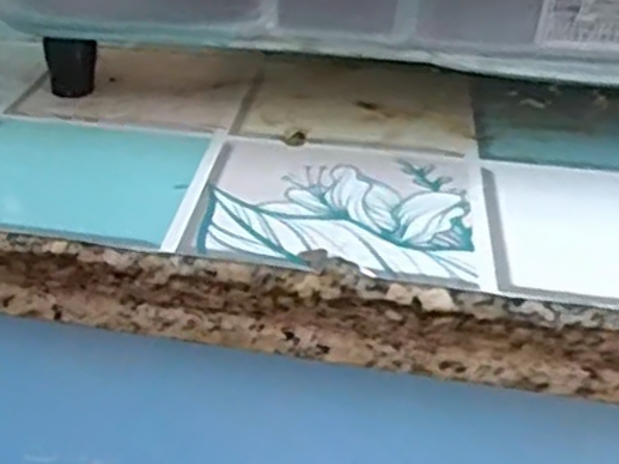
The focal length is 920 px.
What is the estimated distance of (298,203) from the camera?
0.335m

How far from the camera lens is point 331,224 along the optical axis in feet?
1.059

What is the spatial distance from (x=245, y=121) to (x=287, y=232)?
0.096m

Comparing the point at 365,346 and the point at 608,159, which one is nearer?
the point at 365,346

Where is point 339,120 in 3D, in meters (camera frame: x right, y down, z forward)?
(0.011, -0.048, 0.408)

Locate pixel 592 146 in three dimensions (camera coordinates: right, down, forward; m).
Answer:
(0.110, -0.033, 0.401)

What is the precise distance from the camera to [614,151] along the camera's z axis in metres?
0.398

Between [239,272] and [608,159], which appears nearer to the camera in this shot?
[239,272]

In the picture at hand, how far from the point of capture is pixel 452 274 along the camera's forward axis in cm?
29.9

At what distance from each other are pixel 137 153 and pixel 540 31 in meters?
0.161

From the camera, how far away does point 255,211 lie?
0.327 m

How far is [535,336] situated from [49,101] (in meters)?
0.236

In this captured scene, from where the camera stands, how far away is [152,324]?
312 millimetres

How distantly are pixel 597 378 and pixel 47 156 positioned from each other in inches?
8.59

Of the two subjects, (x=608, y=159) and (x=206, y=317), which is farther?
(x=608, y=159)

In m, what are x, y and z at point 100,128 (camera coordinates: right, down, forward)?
(-0.091, -0.045, 0.394)

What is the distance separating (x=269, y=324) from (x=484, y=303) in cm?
6.7

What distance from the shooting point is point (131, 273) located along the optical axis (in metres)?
0.296

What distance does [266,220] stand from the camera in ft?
1.056

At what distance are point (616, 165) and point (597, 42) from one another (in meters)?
0.053

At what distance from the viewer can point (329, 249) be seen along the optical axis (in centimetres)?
30.4
